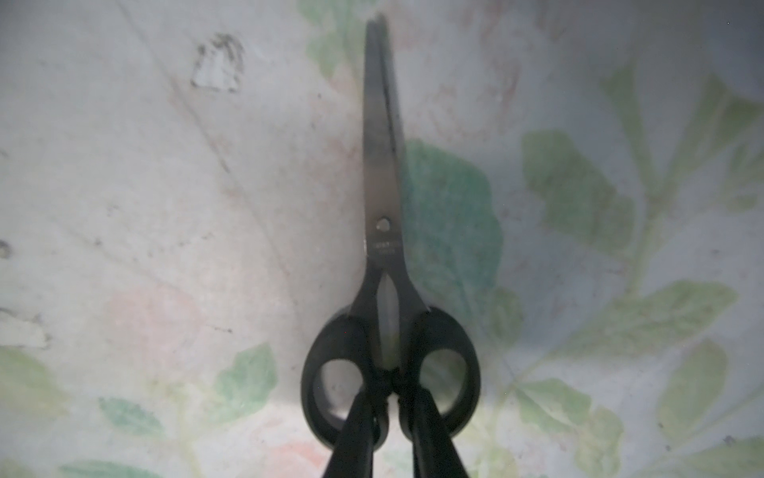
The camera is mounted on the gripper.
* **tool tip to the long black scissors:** 0.035 m.
